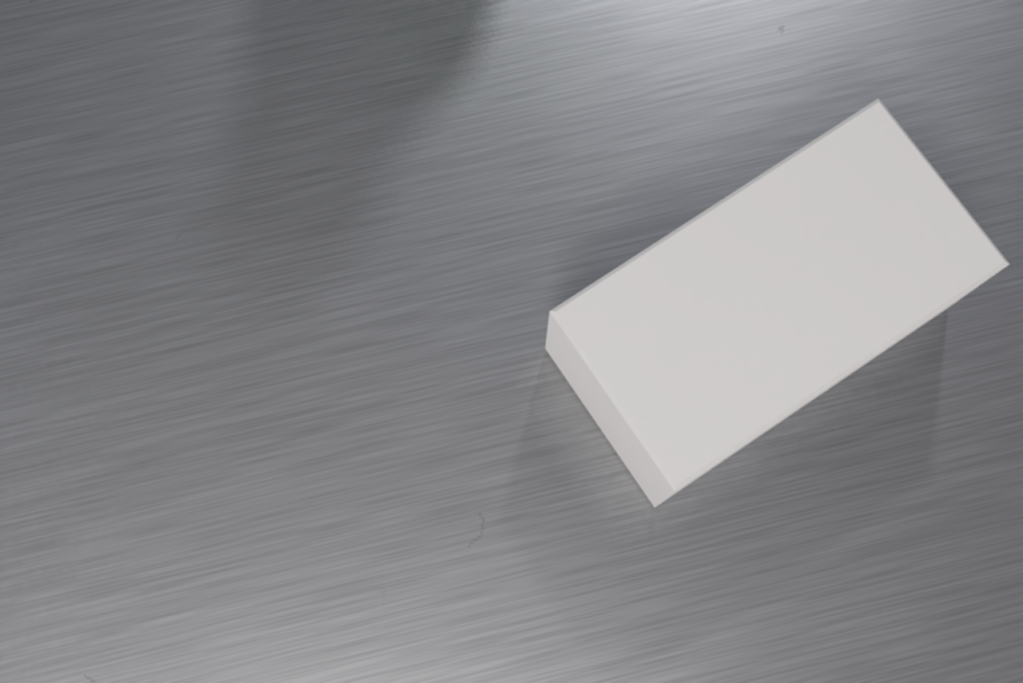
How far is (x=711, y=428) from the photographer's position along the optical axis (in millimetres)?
208

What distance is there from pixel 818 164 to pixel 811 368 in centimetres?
3.9

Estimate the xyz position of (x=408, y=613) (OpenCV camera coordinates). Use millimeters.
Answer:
(-20, 53, 233)

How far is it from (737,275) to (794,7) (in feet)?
0.264

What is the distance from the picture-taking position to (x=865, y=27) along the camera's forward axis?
26.1cm

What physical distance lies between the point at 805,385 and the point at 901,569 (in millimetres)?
51

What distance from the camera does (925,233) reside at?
0.710ft

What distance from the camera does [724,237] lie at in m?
0.216

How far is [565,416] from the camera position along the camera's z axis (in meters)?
0.241

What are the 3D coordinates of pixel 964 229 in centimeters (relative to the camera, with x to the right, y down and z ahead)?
(8.2, -2.0, 21.6)

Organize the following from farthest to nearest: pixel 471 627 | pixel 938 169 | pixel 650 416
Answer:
1. pixel 938 169
2. pixel 471 627
3. pixel 650 416

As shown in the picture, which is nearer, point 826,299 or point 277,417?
point 826,299

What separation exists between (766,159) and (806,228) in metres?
0.041

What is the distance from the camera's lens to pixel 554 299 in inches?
9.72

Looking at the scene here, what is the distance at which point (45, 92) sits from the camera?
0.257 metres

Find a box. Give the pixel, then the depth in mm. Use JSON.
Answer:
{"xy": [767, 300], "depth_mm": 213}

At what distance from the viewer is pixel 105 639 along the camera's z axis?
23.2 centimetres

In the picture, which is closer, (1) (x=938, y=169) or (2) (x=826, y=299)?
(2) (x=826, y=299)
